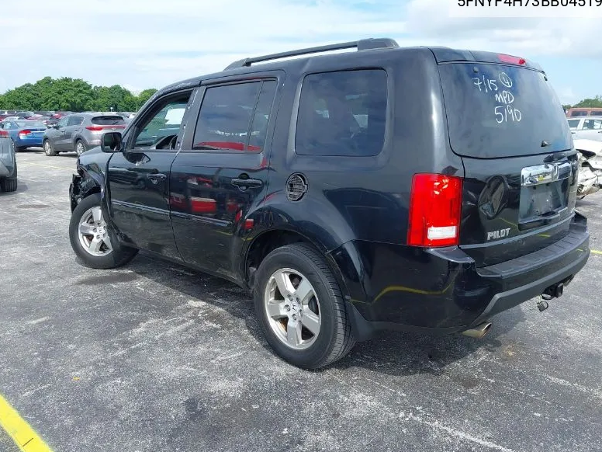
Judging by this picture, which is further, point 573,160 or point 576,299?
point 576,299

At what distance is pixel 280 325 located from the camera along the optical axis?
11.8ft

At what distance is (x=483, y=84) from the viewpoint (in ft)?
9.75

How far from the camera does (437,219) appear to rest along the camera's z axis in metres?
2.71

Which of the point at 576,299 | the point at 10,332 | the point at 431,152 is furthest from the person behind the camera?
the point at 576,299

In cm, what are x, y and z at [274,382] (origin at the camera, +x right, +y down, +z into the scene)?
(-16, 95, 328)

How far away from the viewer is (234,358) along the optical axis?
359 cm

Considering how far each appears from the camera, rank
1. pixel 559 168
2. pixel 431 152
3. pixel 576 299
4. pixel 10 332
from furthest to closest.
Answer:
pixel 576 299 > pixel 10 332 > pixel 559 168 > pixel 431 152

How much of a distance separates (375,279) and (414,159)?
26.4 inches

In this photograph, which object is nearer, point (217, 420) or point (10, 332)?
point (217, 420)

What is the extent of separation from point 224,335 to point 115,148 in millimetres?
2150

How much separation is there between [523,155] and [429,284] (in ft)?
3.24

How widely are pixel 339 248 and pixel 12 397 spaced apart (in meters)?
2.05

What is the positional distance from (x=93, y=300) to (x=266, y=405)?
7.66 ft

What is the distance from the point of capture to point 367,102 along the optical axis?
3021mm

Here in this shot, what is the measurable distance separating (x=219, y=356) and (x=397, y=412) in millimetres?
1265

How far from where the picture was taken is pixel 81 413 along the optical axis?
116 inches

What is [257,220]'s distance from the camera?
3463 mm

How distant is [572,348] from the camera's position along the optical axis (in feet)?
12.4

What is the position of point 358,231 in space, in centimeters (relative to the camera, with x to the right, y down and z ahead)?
(31, 3, 294)

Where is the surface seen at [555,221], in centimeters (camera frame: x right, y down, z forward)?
(160, -3, 340)

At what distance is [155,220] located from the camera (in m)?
4.46

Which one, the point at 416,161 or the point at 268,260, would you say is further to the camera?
the point at 268,260
